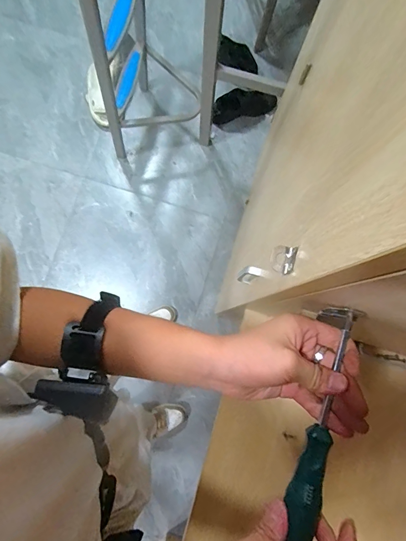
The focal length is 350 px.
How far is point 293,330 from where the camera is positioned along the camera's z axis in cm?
30.9

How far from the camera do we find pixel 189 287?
1.42 meters

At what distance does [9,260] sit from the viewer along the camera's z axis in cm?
31.4

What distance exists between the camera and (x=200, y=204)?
1.43m

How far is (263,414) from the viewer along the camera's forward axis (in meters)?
0.61

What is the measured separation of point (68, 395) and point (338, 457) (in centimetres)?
51.3

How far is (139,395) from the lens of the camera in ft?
4.20

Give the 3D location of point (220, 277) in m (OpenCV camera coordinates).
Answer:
(0.069, 0.028, 1.379)

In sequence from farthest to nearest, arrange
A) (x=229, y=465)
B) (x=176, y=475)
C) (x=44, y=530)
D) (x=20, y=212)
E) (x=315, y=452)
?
(x=20, y=212) > (x=176, y=475) > (x=229, y=465) > (x=315, y=452) > (x=44, y=530)

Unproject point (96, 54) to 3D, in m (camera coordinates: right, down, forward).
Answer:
(-0.274, -0.557, 0.906)

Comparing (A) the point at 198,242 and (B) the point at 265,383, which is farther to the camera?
(A) the point at 198,242

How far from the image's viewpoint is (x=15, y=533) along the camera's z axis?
21.0 centimetres

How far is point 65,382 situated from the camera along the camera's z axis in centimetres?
32.2

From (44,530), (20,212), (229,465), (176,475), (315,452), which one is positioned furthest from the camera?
(20,212)

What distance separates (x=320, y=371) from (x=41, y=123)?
1.55 m

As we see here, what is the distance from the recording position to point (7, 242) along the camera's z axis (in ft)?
1.04

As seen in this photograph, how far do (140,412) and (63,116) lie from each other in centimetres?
125.9

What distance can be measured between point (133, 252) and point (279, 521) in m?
1.14

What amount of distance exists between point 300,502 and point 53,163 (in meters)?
1.49

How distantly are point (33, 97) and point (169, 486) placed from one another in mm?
1663

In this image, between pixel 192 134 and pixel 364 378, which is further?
pixel 192 134

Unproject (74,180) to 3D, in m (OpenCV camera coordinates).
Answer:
(-0.521, -0.364, 1.422)

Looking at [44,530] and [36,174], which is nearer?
[44,530]
